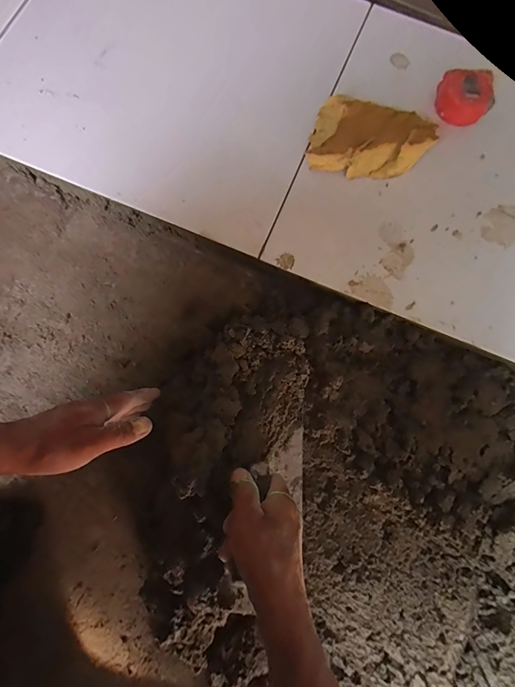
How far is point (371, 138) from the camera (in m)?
0.49
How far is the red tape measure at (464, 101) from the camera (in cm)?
53.9
